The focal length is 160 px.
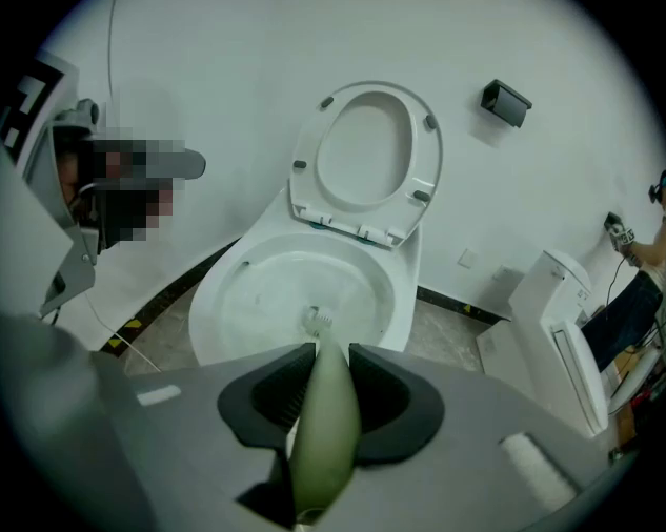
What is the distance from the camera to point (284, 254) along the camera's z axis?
39.9 centimetres

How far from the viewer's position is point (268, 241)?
1.147 feet

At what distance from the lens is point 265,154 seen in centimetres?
70.3

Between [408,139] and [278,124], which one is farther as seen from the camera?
[278,124]

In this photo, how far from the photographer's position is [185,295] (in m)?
0.571

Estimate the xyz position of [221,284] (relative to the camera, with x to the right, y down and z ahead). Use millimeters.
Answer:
(-194, 32, 243)

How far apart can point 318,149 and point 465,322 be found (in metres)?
1.096

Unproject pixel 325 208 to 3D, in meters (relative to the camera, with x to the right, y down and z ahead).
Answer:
(-0.019, -0.147, 0.393)

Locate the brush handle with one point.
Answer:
(324,417)

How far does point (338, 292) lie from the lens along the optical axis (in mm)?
381

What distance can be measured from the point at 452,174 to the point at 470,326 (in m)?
0.826

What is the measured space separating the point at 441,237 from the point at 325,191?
0.583 m

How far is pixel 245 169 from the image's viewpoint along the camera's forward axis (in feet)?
2.371

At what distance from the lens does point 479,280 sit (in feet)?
2.161

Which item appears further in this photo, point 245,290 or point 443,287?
point 443,287

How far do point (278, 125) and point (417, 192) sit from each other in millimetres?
758

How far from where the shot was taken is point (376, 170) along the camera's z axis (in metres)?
0.341

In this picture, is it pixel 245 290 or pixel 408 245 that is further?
pixel 408 245
